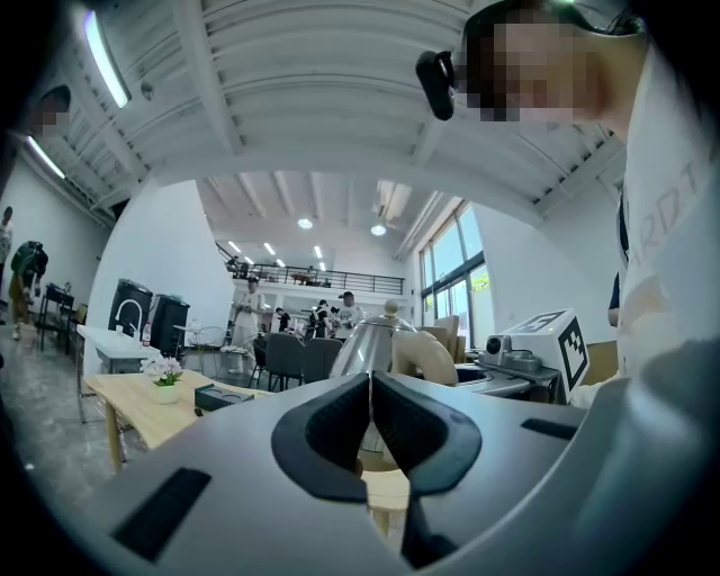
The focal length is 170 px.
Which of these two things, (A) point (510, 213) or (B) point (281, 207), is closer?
(A) point (510, 213)

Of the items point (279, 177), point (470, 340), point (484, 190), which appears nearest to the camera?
point (484, 190)

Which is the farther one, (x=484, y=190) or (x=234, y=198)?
(x=234, y=198)

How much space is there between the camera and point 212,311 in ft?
11.00

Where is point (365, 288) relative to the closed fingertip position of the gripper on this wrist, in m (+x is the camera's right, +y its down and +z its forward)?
(0.017, -0.054, 7.010)

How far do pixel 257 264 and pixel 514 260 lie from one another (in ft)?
26.90

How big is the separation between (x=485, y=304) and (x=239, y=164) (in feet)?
15.89

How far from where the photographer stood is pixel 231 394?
0.57 metres

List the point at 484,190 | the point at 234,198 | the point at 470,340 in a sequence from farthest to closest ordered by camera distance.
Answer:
the point at 234,198 → the point at 470,340 → the point at 484,190

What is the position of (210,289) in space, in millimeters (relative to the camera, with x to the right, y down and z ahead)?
(-3767, 27, 3333)

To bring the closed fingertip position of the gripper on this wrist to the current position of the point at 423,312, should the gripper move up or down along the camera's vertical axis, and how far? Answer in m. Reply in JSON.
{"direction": "down", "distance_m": 0.868}

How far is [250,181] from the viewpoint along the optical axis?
500.8cm

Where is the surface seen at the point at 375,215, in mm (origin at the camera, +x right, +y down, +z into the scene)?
(413, -2834, 6244)

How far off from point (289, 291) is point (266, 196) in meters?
4.01

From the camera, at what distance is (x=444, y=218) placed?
4856 millimetres

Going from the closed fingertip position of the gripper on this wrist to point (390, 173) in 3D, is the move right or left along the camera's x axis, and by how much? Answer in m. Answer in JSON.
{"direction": "right", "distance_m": 0.260}

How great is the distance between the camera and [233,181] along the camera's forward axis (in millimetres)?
4777

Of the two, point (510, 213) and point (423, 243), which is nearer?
point (510, 213)

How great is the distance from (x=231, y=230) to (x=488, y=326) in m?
9.98

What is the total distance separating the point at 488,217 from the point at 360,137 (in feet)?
10.23

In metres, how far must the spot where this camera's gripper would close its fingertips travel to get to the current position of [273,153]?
1.99

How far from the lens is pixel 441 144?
1.32 metres

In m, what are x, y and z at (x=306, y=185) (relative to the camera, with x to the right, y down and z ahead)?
(-2.067, -3.706, 5.341)

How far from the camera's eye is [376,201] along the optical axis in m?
5.34

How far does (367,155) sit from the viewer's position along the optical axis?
1394 mm

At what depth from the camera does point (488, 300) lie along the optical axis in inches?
130.56

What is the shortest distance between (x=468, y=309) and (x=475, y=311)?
0.20 m
